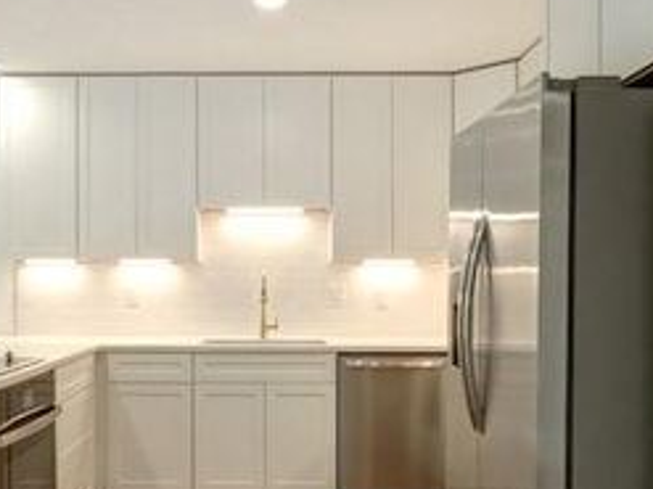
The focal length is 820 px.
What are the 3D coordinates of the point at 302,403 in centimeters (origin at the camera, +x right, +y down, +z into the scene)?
(-15, 90, 455)

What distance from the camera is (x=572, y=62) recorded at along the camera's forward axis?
2995mm

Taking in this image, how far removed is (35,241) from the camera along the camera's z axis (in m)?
4.81

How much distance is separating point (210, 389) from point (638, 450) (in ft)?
9.09

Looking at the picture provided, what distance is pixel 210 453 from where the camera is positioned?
4481 millimetres

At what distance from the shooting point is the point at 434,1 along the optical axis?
3750 mm

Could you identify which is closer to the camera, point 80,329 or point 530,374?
point 530,374

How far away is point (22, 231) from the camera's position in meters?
4.80

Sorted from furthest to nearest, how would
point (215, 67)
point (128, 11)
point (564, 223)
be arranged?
point (215, 67) > point (128, 11) > point (564, 223)

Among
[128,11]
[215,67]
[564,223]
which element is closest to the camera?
[564,223]

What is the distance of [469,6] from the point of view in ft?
12.6

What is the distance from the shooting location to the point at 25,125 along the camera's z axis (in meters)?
4.84

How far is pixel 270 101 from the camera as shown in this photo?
4.92m

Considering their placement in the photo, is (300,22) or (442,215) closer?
(300,22)

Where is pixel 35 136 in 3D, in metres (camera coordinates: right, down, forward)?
(-1.76, -0.64, 4.84)

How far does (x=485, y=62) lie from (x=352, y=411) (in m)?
2.09

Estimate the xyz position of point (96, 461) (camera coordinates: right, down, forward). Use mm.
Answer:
(-1295, 1217, 4403)

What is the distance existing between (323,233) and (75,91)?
68.6 inches

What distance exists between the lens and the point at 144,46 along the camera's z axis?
4338 mm

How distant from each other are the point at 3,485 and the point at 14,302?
2.35m

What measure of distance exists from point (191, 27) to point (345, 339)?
2.06 m

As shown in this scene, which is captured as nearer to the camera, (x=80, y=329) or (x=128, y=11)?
(x=128, y=11)

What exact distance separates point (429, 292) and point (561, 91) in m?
3.02
